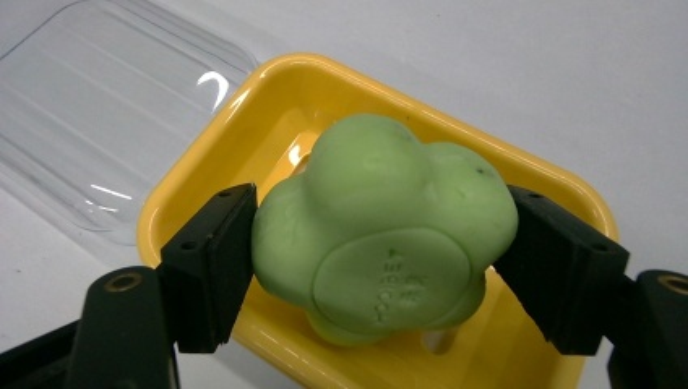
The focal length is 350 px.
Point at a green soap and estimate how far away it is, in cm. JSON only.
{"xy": [385, 227], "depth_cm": 6.8}
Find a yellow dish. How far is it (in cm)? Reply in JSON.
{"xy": [302, 91], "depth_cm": 13.3}
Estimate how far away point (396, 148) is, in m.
0.068
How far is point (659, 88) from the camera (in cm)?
16.6
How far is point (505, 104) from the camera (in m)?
0.162
